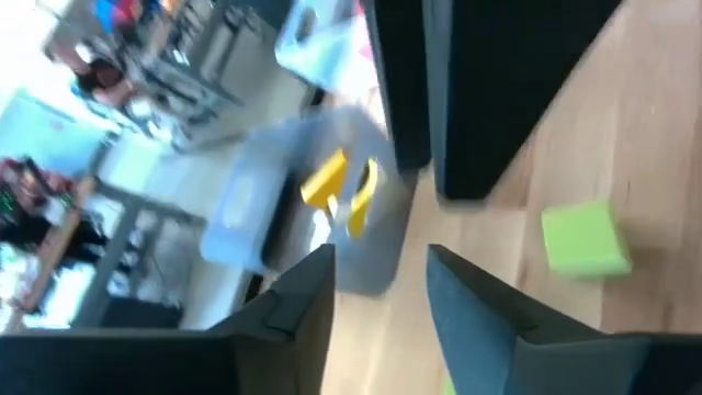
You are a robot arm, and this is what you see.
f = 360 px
In this image, the depth of the light green block is roughly 6.7 inches.
The light green block is positioned to the gripper's right.
